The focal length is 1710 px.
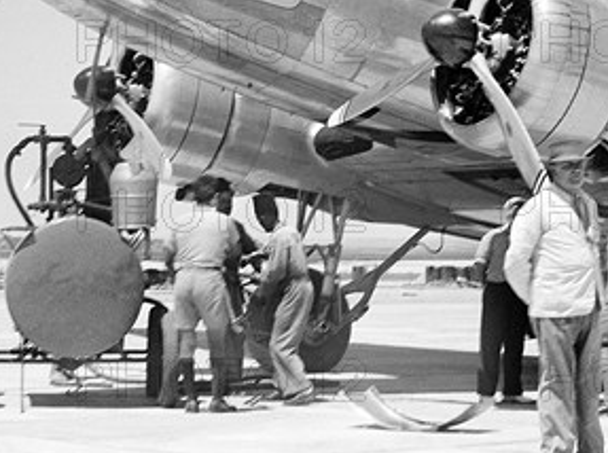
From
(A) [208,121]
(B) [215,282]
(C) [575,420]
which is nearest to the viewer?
(C) [575,420]

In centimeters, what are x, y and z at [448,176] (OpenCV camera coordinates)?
(119, -41, 1409)

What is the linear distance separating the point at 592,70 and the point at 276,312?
2.80 m

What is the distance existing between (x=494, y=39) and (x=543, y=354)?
10.7ft

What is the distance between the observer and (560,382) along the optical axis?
864 centimetres

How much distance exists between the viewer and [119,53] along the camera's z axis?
1466cm

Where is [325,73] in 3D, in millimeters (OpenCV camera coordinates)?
(151, -1092, 12106)

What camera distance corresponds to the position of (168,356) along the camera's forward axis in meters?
11.7

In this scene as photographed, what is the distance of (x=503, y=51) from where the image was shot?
1129 centimetres

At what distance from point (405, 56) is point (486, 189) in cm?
207

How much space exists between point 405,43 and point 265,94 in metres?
1.24

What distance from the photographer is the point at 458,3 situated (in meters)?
11.8

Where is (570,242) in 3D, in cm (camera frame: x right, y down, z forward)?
(136, 8, 874)

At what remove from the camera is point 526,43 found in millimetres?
11233

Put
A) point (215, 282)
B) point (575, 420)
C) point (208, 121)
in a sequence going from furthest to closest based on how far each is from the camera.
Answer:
point (208, 121)
point (215, 282)
point (575, 420)

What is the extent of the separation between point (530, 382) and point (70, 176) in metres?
4.20

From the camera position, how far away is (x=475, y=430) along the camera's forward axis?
10368 mm

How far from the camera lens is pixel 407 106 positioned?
12.3 meters

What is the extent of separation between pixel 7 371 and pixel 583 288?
8.07 metres

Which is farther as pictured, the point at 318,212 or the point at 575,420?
the point at 318,212

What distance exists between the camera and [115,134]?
13.5m

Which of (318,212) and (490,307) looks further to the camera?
(318,212)

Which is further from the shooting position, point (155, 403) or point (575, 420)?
point (155, 403)
